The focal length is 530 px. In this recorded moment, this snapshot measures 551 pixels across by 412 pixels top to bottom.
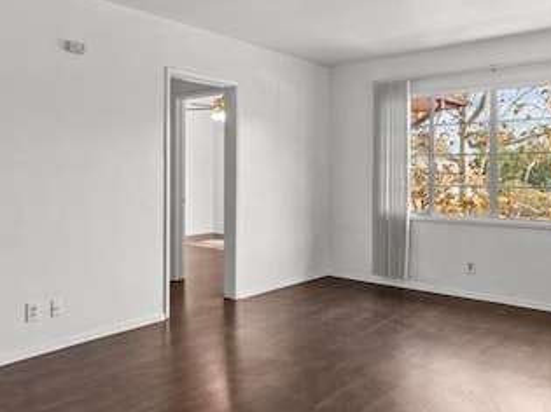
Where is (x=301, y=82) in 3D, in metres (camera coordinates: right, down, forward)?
(0.30, -1.47, 6.19)

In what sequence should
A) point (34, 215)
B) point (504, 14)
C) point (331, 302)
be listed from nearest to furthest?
point (34, 215), point (504, 14), point (331, 302)

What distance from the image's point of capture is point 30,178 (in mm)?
3573

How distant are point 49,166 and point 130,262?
1084 millimetres

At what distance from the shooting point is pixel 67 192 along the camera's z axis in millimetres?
3827

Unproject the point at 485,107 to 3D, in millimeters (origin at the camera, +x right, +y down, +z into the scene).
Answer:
(2156, -1037, 5572)

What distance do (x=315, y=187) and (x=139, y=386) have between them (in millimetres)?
3758

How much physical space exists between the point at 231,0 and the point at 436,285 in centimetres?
374

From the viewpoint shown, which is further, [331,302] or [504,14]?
[331,302]

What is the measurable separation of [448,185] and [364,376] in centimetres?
300

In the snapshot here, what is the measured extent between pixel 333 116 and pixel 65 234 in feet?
12.6

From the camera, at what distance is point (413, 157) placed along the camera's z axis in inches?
240

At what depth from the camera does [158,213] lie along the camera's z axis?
455 centimetres

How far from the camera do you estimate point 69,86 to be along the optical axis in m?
3.77

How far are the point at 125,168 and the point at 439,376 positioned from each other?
2775 millimetres

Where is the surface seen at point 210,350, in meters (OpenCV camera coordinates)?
(-0.49, 1.06, 3.94)

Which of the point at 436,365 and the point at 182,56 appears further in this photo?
the point at 182,56

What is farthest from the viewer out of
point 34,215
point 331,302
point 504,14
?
point 331,302

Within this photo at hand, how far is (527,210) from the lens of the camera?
17.6ft

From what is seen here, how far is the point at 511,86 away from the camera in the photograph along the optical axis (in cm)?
535

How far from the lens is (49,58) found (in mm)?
3638

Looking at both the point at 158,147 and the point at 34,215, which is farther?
the point at 158,147

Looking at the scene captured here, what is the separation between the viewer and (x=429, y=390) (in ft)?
10.9
